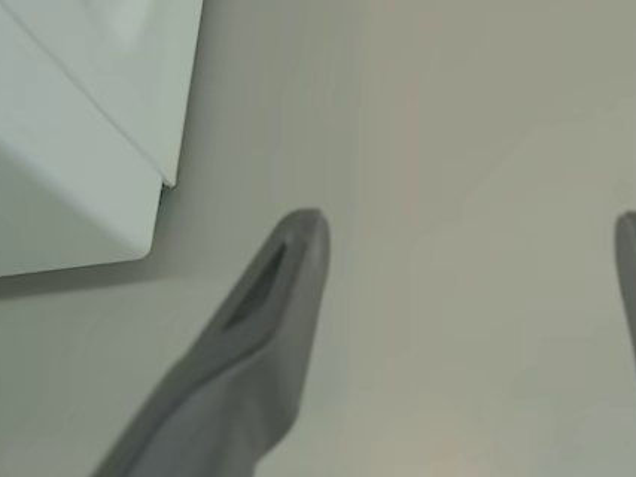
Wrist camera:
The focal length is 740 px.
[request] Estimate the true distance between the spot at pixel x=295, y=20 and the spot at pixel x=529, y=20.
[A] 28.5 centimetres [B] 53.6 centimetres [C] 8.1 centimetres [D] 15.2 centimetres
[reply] [D]
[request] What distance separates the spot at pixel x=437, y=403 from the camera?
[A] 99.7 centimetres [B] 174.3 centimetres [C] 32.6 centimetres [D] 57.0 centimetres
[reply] [C]
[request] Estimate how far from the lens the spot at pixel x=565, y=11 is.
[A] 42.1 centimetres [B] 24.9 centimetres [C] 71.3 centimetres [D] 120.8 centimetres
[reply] [A]
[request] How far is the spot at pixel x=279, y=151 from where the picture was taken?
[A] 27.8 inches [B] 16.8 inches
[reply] [B]
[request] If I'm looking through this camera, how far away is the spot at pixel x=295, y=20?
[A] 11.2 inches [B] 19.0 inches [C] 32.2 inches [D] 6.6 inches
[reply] [B]
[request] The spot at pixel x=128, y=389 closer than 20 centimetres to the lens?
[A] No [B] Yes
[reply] [A]
